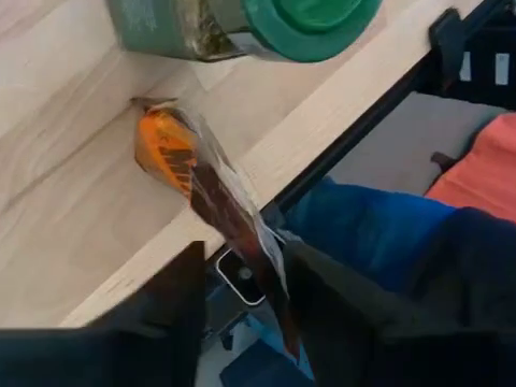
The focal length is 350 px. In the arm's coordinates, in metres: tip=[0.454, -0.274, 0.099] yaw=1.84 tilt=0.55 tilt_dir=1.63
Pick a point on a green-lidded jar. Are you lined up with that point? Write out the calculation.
Green-lidded jar: pixel (197, 30)
Spot straight below the gripper: (240, 258)
Error right in the picture ~ -0.002 m
Error up in the picture ~ 0.065 m
Picture right, in the arm's axes = (cos(yaw), sin(yaw)) = (cos(1.84), sin(1.84)) = (-0.266, 0.964)
Picture up, in the arm's axes = (-sin(yaw), cos(yaw)) = (-0.964, -0.266)
Move = error right * picture right + error up * picture up = -0.002 * (-0.266, 0.964) + 0.065 * (-0.964, -0.266) = (-0.062, -0.019) m
New position = tip + move = (0.454, -0.274) + (-0.062, -0.019) = (0.392, -0.293) m
Length of the move = sqrt((-0.062)**2 + (-0.019)**2) = 0.065 m
Lined up (within 0.02 m)? 0.065 >= 0.02, so no
